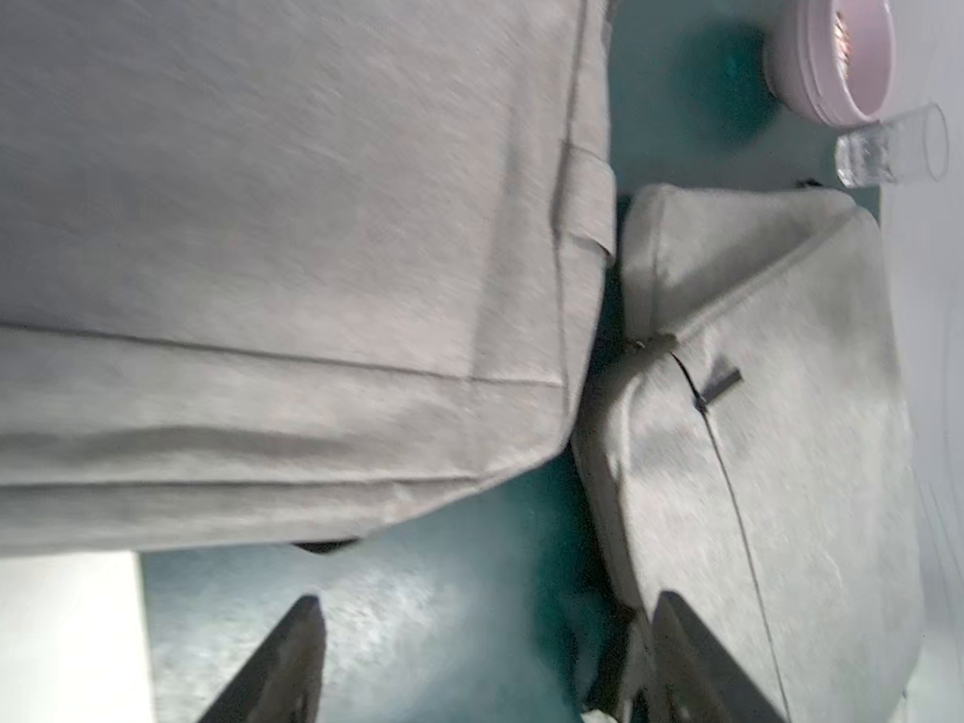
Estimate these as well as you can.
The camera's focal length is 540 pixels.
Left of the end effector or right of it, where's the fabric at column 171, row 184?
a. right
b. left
b.

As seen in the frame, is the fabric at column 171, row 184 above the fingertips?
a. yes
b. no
a.

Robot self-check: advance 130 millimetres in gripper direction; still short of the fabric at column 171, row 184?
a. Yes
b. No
b.

